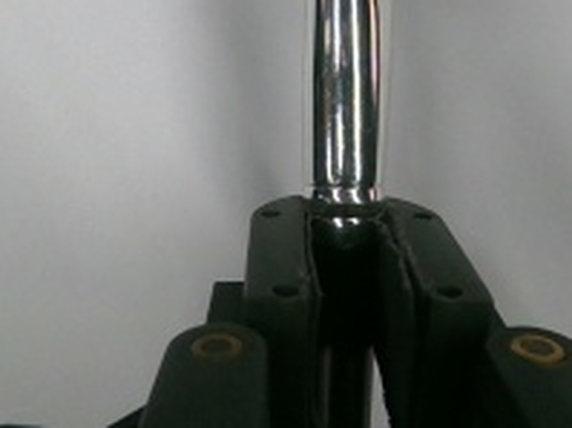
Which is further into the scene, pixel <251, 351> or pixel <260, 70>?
Pixel <260, 70>
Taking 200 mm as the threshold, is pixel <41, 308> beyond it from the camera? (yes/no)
No
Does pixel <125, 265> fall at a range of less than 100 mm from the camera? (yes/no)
No
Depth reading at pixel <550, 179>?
Roughly 136 mm
